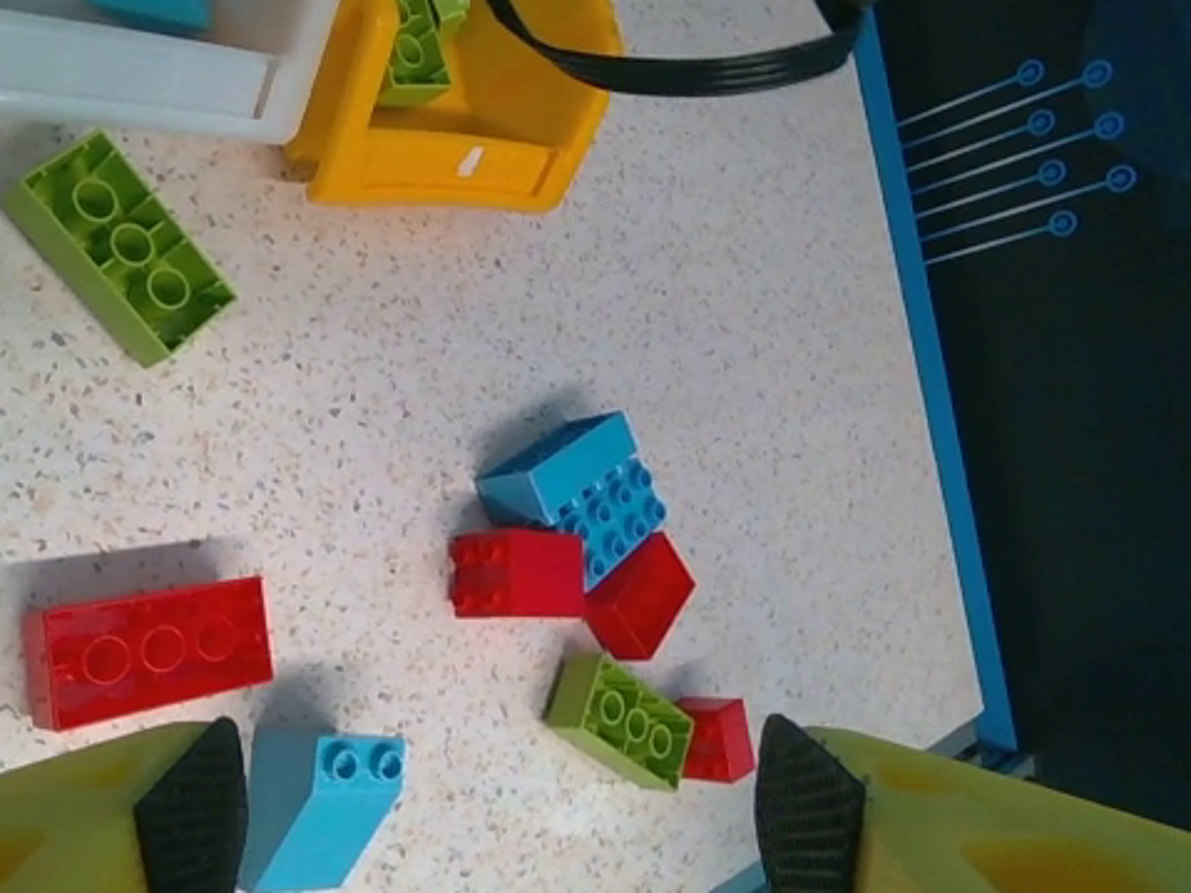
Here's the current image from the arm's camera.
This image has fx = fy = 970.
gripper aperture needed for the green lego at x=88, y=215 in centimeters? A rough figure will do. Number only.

4

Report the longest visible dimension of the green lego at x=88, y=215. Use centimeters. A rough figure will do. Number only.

6

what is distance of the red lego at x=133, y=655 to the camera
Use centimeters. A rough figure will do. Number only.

26

